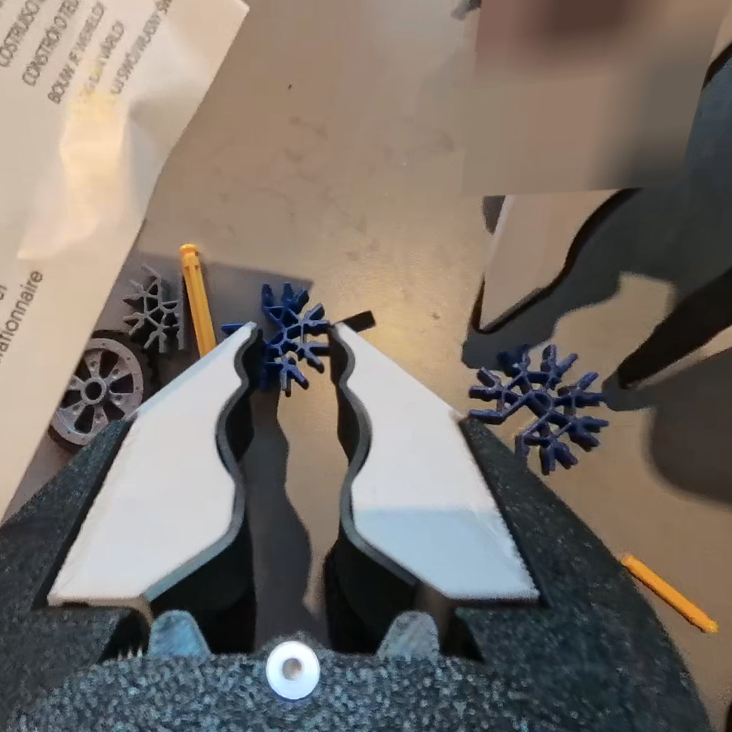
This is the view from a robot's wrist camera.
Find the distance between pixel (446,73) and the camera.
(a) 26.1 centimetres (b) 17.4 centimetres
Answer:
(b)
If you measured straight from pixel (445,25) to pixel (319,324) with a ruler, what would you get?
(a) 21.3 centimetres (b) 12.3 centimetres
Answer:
(b)
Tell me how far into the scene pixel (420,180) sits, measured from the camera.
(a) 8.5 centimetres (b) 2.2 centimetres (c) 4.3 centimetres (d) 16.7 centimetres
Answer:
(d)
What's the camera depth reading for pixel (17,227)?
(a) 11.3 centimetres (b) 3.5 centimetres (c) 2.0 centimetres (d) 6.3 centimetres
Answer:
(d)
